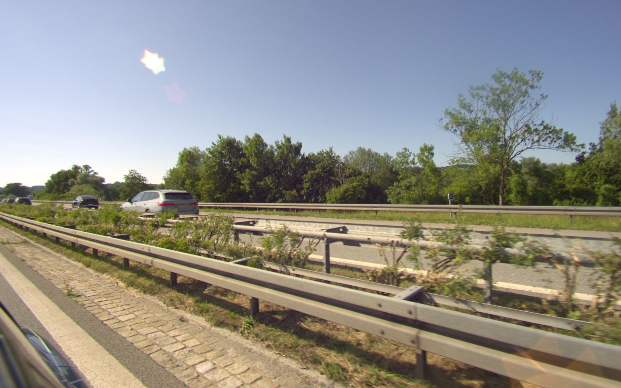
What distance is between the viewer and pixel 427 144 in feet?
122

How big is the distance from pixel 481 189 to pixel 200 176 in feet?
160

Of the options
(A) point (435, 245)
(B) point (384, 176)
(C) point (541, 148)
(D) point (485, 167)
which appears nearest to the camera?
(A) point (435, 245)

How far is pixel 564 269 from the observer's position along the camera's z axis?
96.5 inches

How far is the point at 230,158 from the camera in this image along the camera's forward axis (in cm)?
5496

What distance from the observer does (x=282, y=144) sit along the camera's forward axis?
51.1m

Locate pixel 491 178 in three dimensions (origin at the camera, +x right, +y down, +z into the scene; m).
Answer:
(19.34, -1.42, 33.51)

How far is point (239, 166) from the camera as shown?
5734 centimetres

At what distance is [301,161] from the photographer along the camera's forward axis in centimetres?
5292

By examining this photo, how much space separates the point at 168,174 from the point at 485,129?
177 ft

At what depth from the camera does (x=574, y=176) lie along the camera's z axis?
94.2ft

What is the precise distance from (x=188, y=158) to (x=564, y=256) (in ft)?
196

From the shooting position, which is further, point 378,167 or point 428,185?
point 378,167

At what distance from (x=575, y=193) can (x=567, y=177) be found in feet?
8.75

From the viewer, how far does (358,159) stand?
55.8 metres

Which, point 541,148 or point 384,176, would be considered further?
point 384,176

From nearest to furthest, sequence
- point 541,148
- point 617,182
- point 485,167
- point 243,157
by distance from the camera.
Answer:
point 617,182 < point 541,148 < point 485,167 < point 243,157

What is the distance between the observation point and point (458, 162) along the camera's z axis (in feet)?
113

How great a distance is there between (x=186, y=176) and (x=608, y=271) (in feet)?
197

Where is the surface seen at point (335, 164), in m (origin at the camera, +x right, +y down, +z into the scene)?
(4.96, -4.62, 53.17)

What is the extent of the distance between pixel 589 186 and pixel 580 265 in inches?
1354

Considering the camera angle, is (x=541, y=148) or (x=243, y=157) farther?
(x=243, y=157)

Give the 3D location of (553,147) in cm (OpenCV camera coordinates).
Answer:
(2391, -424, 3111)
